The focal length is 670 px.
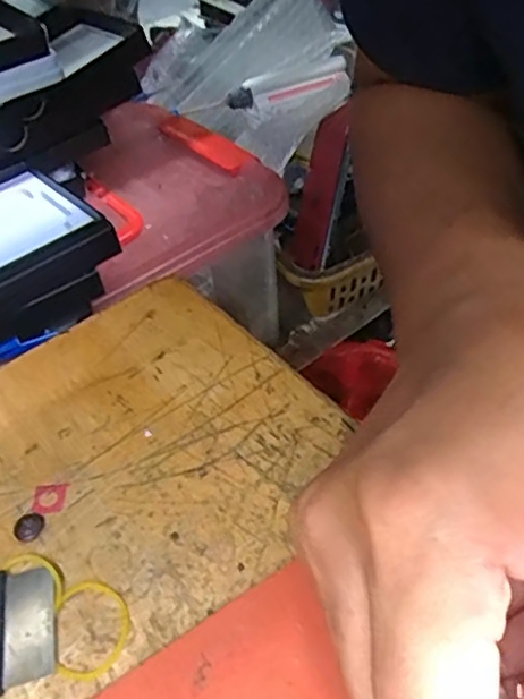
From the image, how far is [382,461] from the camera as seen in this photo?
14.6 cm

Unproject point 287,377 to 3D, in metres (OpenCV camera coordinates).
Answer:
(0.010, 0.011, 0.272)

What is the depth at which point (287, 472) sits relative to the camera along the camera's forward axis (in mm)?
242

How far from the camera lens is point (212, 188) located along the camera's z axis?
1.419ft

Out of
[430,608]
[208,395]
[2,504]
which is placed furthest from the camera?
[208,395]

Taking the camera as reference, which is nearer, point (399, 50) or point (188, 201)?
point (399, 50)

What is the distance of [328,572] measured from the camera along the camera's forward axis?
15.3cm

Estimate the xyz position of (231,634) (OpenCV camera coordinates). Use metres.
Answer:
(-0.009, 0.084, 0.200)

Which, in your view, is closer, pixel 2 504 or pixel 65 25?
pixel 2 504

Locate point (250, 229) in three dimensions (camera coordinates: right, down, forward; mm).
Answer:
(-7, -71, 394)

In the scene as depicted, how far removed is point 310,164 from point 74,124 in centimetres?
23.7

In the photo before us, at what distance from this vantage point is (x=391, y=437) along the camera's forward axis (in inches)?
6.10

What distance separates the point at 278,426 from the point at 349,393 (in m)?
0.507

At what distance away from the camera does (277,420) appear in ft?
0.845

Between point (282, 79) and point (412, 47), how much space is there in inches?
10.01

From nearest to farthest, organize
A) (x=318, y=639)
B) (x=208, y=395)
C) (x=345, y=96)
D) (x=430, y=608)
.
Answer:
(x=430, y=608) → (x=318, y=639) → (x=208, y=395) → (x=345, y=96)

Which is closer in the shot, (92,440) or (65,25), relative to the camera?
(92,440)

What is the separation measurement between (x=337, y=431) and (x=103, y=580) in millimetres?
97

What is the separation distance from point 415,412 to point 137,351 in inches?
6.24

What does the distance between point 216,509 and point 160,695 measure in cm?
6.2

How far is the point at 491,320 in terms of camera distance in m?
0.179

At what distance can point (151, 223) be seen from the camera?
411 mm

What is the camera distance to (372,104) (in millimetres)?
351
